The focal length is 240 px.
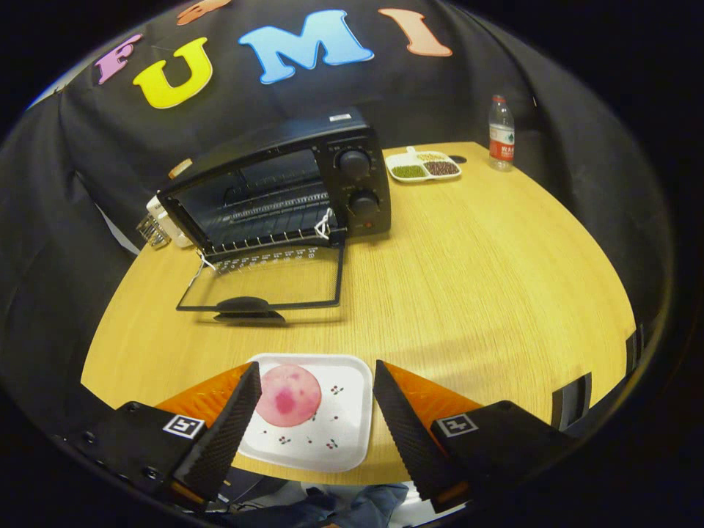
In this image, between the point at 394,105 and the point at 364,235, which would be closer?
the point at 364,235

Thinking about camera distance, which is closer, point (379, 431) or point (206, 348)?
point (379, 431)

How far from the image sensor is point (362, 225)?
337mm

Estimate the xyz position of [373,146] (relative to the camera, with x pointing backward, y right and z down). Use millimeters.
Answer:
(-240, 28, -151)

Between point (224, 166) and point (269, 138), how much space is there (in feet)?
0.268

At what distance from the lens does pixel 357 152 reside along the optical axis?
0.243 m

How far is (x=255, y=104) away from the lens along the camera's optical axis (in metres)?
0.518

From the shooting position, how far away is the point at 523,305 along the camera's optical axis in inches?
9.17

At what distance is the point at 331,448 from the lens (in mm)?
166

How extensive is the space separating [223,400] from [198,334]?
280mm

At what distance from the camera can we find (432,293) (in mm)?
278

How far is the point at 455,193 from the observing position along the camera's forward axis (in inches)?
15.57

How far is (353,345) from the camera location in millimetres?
254

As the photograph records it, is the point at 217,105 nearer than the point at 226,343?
No

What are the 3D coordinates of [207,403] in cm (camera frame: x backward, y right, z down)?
(-7.6, -6.3, 7.3)

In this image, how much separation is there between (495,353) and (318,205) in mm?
352

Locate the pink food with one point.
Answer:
[288, 396]

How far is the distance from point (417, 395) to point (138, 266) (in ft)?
2.643
